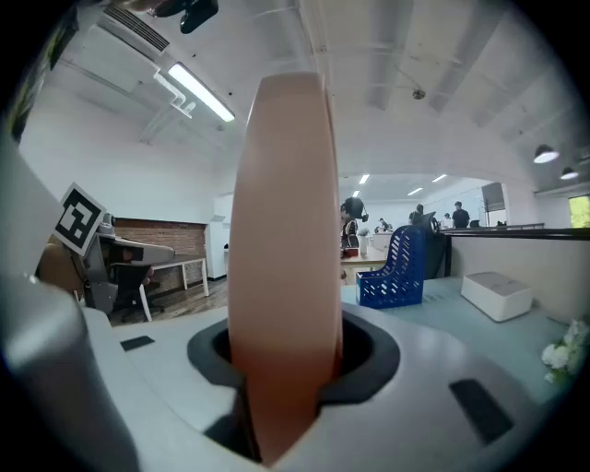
> the depth at the point at (226, 185), in metres?
3.19
> As seen in the photo, which lies farther from the camera: the point at (246, 181) or the point at (418, 294)?
point at (418, 294)
> I'd like the distance from the camera to the point at (410, 168). Give it in metres.
2.10
> i need the depth for the point at (189, 253)
Give it in metres.
2.61
> From this vantage point, how far off is the point at (413, 207), in metres?
4.63
